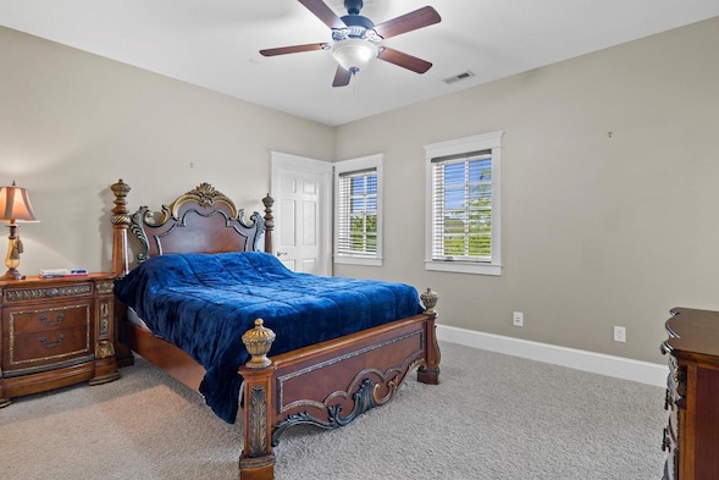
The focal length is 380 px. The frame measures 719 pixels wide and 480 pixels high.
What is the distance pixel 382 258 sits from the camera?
4.96 meters

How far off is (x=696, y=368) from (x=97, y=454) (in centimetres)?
263

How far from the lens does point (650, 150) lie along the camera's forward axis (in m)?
3.05

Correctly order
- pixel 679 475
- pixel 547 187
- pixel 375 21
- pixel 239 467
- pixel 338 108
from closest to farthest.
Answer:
1. pixel 679 475
2. pixel 239 467
3. pixel 375 21
4. pixel 547 187
5. pixel 338 108

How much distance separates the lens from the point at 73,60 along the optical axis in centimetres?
333

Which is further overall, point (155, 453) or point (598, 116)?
point (598, 116)

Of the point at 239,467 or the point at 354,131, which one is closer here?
the point at 239,467

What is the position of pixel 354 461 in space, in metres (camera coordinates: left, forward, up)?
(0.02, 1.96, -1.14)

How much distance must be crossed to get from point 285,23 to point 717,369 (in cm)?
315

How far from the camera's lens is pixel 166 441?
215 centimetres

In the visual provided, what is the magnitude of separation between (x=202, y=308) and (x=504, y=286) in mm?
2896

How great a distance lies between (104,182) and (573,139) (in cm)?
430

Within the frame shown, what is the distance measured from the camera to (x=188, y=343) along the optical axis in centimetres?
230

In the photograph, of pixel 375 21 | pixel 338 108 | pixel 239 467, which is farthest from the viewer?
pixel 338 108

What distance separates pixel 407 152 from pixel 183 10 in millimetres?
2742

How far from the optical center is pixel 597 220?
3.32 metres

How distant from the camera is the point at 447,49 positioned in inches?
129

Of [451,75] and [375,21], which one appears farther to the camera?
[451,75]

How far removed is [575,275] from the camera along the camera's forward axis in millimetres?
3440

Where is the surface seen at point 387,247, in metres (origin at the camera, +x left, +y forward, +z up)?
(-0.37, 4.91, -0.10)

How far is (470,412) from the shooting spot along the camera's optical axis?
8.21 ft

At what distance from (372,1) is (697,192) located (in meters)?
2.78

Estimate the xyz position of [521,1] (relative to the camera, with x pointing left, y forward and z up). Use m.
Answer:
(-1.12, 2.61, 1.63)
